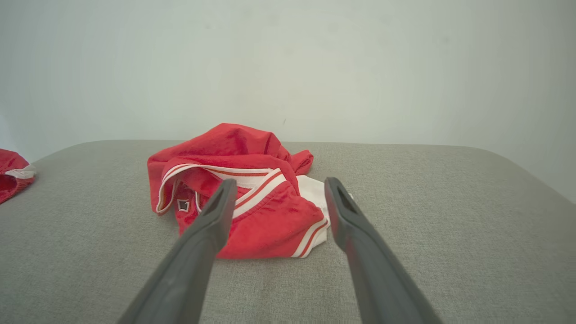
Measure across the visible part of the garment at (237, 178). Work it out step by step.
True size ≈ 14.3 cm
Endpoints: (236, 124), (240, 258)
Size in the image = √((240 - 236)² + (258 - 124)²) = 134 px
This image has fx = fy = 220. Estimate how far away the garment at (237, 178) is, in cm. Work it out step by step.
Depth = focal length · true size / size in the image = 220 · 14.3 / 134 = 23.5 cm
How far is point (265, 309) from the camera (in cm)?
19.2
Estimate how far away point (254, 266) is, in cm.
22.5
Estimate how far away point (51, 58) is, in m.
0.674
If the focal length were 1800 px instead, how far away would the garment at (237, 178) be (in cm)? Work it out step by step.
Depth = focal length · true size / size in the image = 1800 · 14.3 / 134 = 192.1 cm
